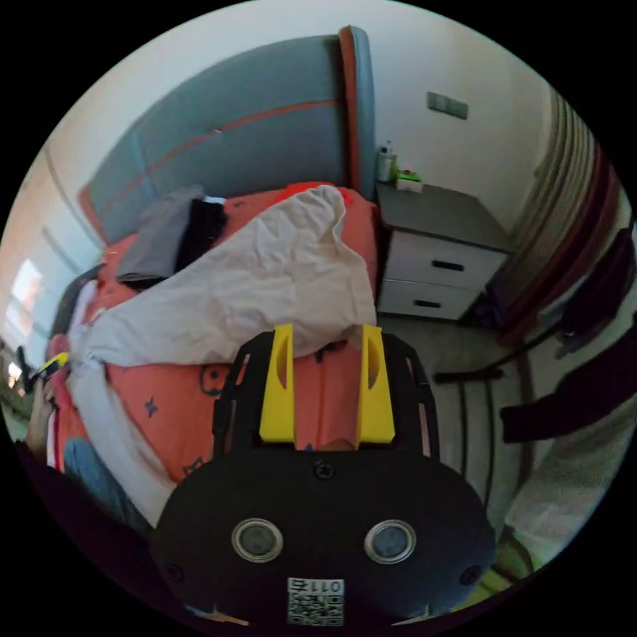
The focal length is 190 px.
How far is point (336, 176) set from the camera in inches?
20.94

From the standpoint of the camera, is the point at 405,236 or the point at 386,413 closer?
the point at 386,413

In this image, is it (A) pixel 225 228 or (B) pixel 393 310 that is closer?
(A) pixel 225 228

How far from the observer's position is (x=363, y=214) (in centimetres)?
47.5

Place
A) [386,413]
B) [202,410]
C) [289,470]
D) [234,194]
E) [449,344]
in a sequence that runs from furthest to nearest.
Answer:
[449,344]
[234,194]
[202,410]
[386,413]
[289,470]

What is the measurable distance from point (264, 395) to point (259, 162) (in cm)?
79.3

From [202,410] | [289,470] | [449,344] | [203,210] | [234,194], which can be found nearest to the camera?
[289,470]

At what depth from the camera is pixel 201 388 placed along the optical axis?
10.61 inches

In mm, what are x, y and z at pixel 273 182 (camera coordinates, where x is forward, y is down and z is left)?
(576, -541, 180)

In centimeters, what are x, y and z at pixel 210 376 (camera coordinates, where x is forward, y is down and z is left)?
(27.7, 8.4, 18.4)

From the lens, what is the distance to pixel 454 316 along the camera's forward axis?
773mm

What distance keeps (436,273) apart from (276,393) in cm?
71.0

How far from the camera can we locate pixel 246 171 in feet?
1.779

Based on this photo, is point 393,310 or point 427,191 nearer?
point 427,191

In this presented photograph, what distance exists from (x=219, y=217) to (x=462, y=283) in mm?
886

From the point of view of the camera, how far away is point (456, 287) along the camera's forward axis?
0.620m

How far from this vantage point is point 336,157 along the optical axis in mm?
476

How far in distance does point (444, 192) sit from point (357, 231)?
548 mm

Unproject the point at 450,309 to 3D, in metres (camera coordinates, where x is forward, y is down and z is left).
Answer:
(0.739, -0.077, -0.592)

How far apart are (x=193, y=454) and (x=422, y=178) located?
3.663ft

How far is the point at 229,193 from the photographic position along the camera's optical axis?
0.621 metres

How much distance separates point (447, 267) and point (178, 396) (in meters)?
0.814

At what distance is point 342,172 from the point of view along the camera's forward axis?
20.35 inches
